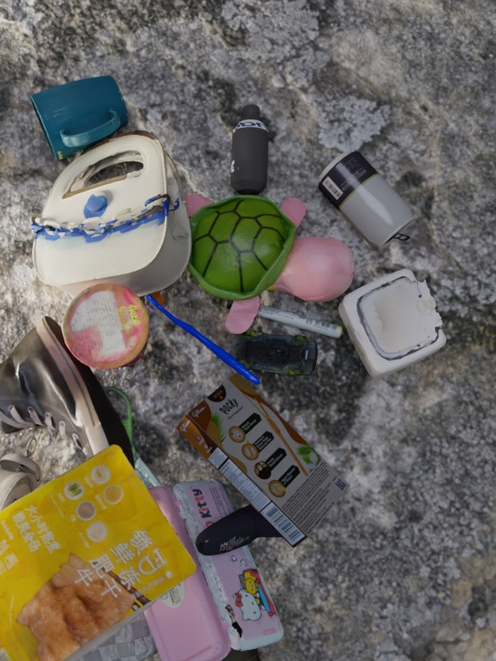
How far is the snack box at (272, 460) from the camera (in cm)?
96.2
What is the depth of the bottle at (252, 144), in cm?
104.1
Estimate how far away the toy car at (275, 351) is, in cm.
100.8
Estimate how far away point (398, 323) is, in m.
0.947
